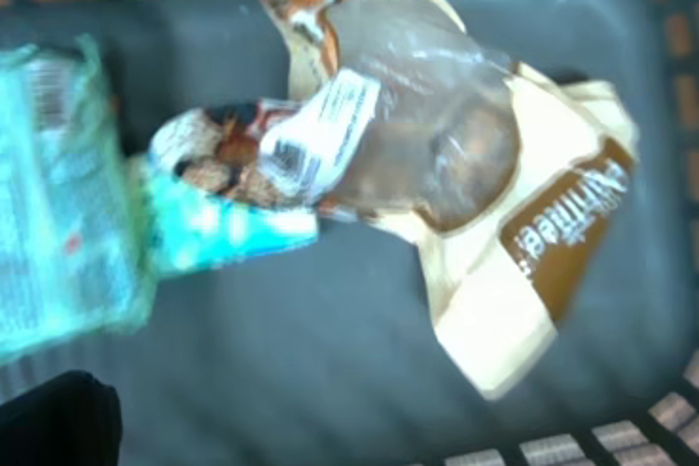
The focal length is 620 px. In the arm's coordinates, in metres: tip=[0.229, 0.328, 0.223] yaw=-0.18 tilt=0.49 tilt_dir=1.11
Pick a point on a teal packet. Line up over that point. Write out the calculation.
Teal packet: pixel (0, 116)
Spot straight below the gripper: (341, 267)
Offset right in the image ≈ -0.132 m
Offset up in the image ≈ 0.062 m
Image right, in the arm's axes = (cos(yaw), sin(yaw)) = (cos(-0.18), sin(-0.18)) = (0.984, -0.179)
Image up, in the arm's axes = (-sin(yaw), cos(yaw)) = (0.179, 0.984)
Move = offset right × image right + offset up × image up = -0.132 × (0.984, -0.179) + 0.062 × (0.179, 0.984) = (-0.119, 0.085) m
Goal = tip + move = (0.229, 0.328) + (-0.119, 0.085) = (0.110, 0.413) m
Distance to move = √((-0.119)² + 0.085²) = 0.146 m
Already lined up (within 0.02 m)? 0.146 ≥ 0.02, so no
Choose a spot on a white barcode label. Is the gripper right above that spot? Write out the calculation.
White barcode label: pixel (309, 144)
Spot straight below the gripper: (341, 267)
Offset right in the image ≈ -0.015 m
Offset up in the image ≈ 0.051 m
Image right, in the arm's axes = (cos(yaw), sin(yaw)) = (cos(-0.18), sin(-0.18)) = (0.984, -0.179)
Image up, in the arm's axes = (-sin(yaw), cos(yaw)) = (0.179, 0.984)
Move = offset right × image right + offset up × image up = -0.015 × (0.984, -0.179) + 0.051 × (0.179, 0.984) = (-0.006, 0.053) m
Goal = tip + move = (0.229, 0.328) + (-0.006, 0.053) = (0.223, 0.381) m
Distance to move = √((-0.006)² + 0.053²) = 0.053 m
Lined up (within 0.02 m)? 0.053 ≥ 0.02, so no
